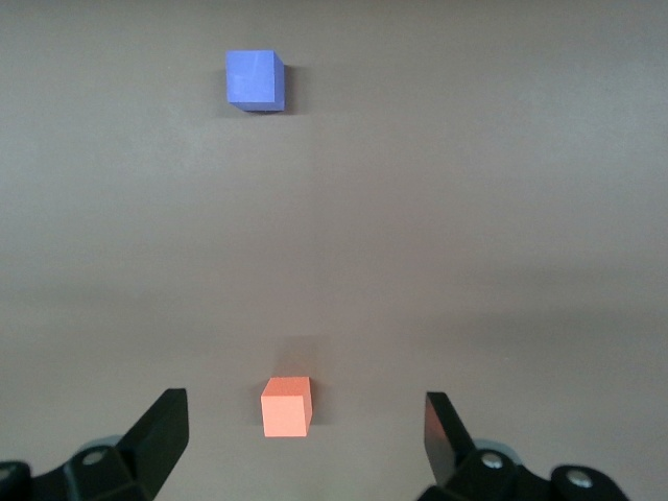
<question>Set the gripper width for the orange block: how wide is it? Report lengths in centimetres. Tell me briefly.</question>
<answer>I'd say 7.0 cm.</answer>
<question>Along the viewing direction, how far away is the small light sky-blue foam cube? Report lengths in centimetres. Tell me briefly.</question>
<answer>Approximately 48.7 cm.</answer>
